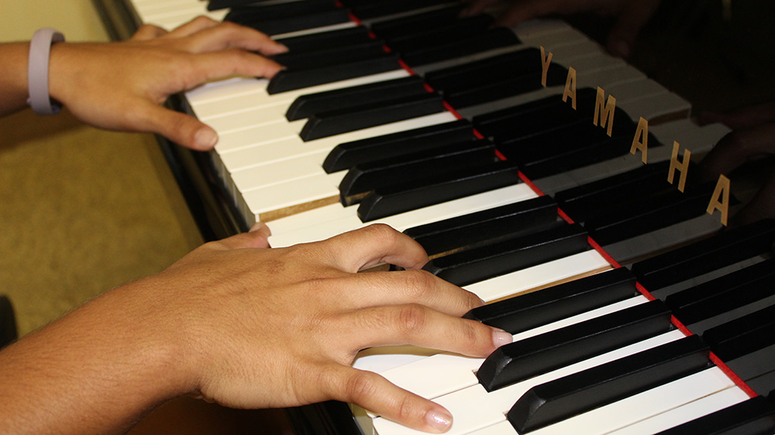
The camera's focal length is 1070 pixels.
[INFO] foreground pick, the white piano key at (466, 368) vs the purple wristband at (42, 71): The white piano key
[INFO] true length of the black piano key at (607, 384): 9 cm
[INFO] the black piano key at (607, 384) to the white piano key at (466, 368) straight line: 6 cm
